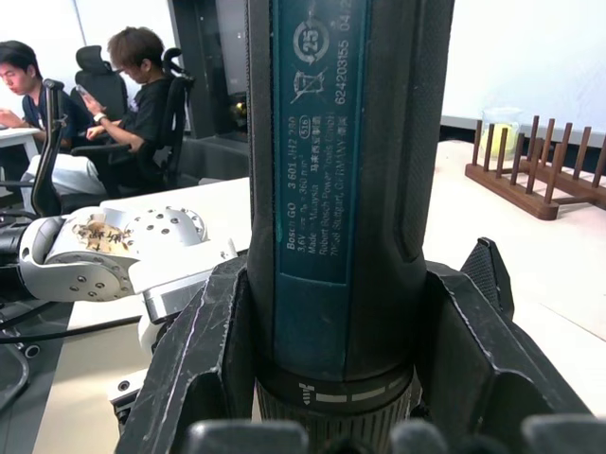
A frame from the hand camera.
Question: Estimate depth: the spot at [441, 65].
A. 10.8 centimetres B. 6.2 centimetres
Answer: B

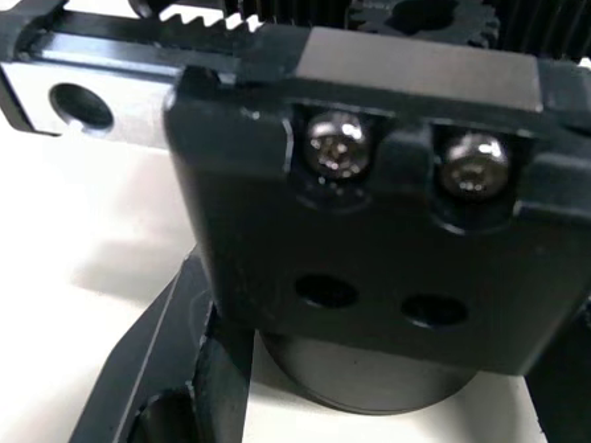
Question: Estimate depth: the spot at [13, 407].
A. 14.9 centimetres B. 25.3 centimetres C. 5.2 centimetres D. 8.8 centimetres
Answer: D

